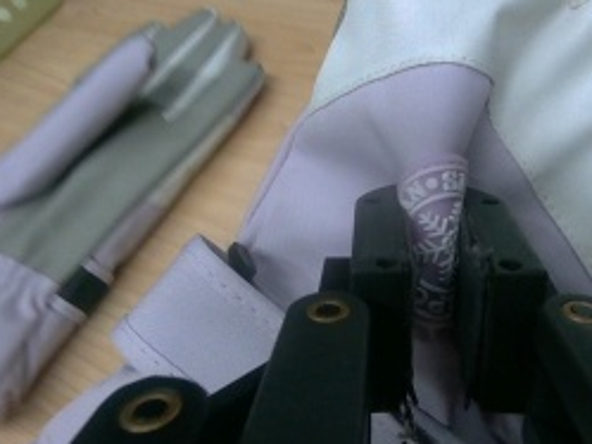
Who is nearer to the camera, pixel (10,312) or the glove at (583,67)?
The glove at (583,67) is nearer the lens.
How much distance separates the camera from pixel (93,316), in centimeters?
The depth is 26.3 cm.
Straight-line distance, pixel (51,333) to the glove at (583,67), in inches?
It's about 9.2 in.
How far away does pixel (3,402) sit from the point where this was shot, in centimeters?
About 22.8 cm.
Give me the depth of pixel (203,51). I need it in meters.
Approximately 0.317 m.
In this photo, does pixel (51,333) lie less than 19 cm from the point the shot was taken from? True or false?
False.
